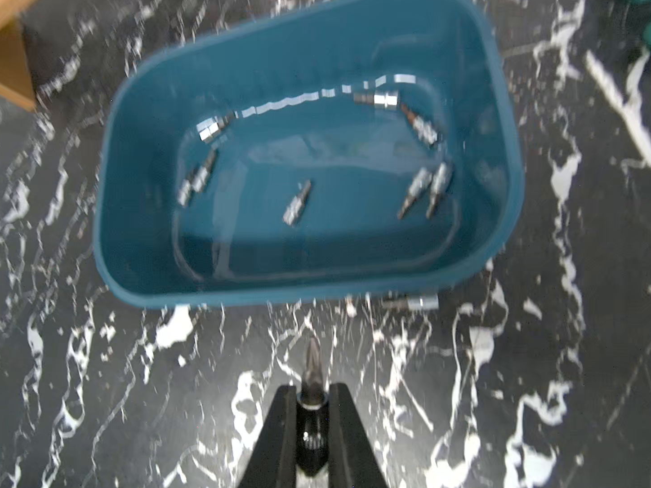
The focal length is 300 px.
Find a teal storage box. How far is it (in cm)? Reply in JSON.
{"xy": [404, 37], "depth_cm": 19.9}
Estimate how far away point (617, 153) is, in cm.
18.4
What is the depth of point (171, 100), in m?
0.237
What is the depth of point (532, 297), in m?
0.180
